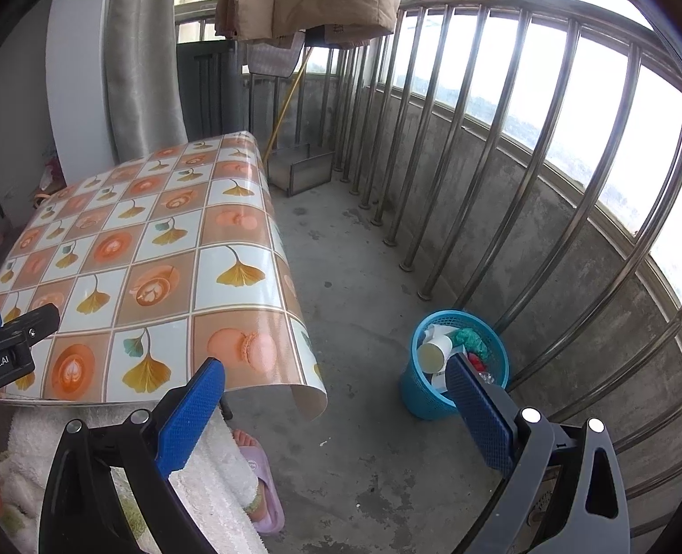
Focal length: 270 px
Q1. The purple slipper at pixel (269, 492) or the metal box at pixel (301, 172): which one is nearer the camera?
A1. the purple slipper

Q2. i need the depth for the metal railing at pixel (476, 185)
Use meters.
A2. around 0.652 m

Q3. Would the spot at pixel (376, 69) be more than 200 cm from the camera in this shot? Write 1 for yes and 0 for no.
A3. 0

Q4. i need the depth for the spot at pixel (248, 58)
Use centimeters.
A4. around 103.2 cm

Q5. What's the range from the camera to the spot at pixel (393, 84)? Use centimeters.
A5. around 93.6 cm

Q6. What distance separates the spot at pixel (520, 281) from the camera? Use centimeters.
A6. around 69.3 cm

